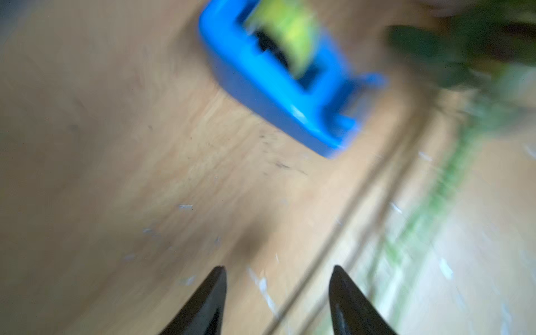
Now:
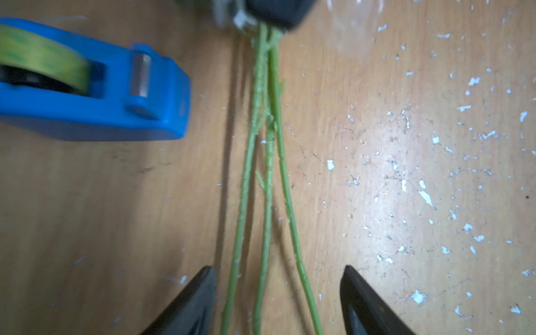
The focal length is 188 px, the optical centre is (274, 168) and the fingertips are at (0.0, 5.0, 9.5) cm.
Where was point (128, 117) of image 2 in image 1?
[315, 122]
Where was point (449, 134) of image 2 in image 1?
out of view
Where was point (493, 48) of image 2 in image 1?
out of view
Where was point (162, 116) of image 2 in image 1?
[344, 142]
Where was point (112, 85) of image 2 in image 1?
[321, 88]
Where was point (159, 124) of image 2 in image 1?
[335, 144]
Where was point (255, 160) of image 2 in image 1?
[380, 220]
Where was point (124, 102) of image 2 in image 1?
[327, 112]
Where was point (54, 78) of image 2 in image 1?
[291, 57]
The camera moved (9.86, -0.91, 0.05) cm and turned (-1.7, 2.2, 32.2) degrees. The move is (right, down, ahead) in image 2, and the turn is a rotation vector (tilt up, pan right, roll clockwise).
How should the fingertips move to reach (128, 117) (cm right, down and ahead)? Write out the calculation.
Match in image 1: (315, 122)
Lens distortion: small
Without the rotation = (315, 122) rotated by (1.7, -2.2, -32.2) degrees = (276, 104)
Disparity in x = 276 - 128 = 148 px
Pixels from centre = 276 - 274 = 2 px
Depth = (focal length · move right - pixels from centre · move ahead) / disparity = (188 · 9.86 - 2 · 0.05) / 148 = (1853.68 - 0.1) / 148 = 1853.58 / 148 = 12.5 cm
Right of the camera ≈ -9.7 cm
Down from the camera ≈ -3.2 cm
From the fingertips = (right, down, depth) - fingertips = (-9.7, -3.2, 12.5) - (0.0, 5.0, 9.5) = (-9.7, -8.2, 3.0) cm
Between the fingers? no
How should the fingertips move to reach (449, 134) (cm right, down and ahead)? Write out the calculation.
Match in image 1: out of view, so can't triangulate
Estimated depth ≈ 15.9 cm
Right of the camera = (x - centre x) · depth / focal length = (449 - 274) · 15.9 / 188 = 14.8 cm
Down from the camera = (y - centre y) · depth / focal length = (134 - 168) · 15.9 / 188 = -2.9 cm
From the fingertips = (right, down, depth) - fingertips = (14.8, -2.9, 15.9) - (0.0, 5.0, 9.5) = (14.8, -7.9, 6.4) cm
Between the fingers? no
